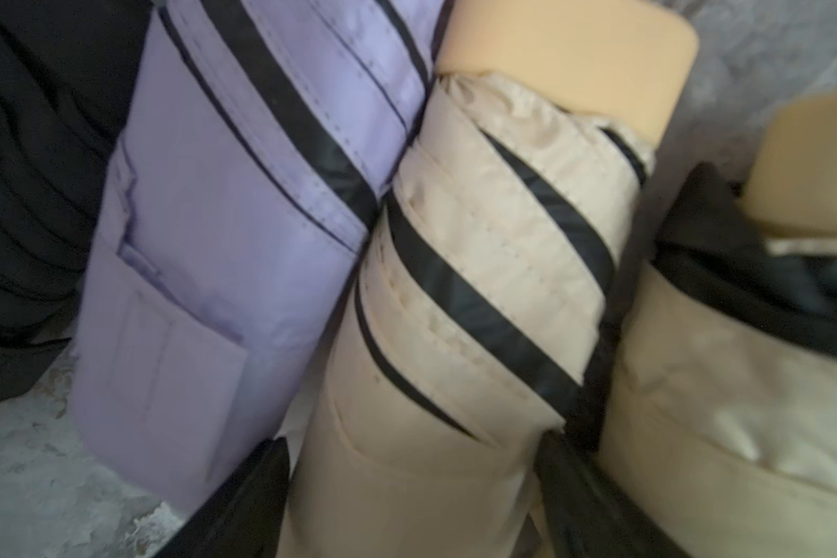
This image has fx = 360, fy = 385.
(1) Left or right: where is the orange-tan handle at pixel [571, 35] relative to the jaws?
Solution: The orange-tan handle at pixel [571, 35] lies to the gripper's right.
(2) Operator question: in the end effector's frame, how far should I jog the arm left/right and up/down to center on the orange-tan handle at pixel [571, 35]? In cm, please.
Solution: In the gripper frame, pointing the fingers straight at the orange-tan handle at pixel [571, 35] calls for a shift of 3.1 centimeters to the right and 9.1 centimeters up.
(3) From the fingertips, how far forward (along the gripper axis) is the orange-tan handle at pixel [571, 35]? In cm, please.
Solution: Moving straight along its axis, the tool tip reaches the level of the orange-tan handle at pixel [571, 35] after 1.9 centimeters.
